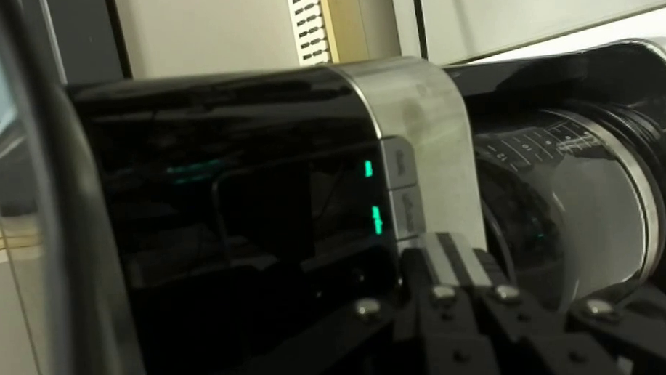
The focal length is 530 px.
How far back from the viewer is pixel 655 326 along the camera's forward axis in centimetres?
11.5

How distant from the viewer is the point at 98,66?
0.53m

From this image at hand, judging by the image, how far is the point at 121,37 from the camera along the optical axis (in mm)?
552

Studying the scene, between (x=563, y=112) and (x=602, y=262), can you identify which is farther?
(x=563, y=112)

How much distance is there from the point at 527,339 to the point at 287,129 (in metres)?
0.09

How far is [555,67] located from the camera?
0.33 metres

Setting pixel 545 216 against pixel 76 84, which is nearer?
pixel 76 84

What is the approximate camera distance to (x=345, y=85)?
17.2cm

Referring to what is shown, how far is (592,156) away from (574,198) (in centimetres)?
3.3

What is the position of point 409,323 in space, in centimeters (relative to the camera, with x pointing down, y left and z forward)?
(3.2, -1.8, 12.3)

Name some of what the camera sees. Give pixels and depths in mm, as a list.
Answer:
- coffeemaker (229, 126): 148 mm

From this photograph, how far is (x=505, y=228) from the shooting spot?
0.26m

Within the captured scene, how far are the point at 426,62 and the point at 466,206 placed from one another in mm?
56

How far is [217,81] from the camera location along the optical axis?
0.16m

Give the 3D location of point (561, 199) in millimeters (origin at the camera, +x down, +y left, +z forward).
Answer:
(6, -115, 265)

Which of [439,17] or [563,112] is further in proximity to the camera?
[439,17]

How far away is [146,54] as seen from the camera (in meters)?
0.56

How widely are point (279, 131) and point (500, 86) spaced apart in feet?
0.65
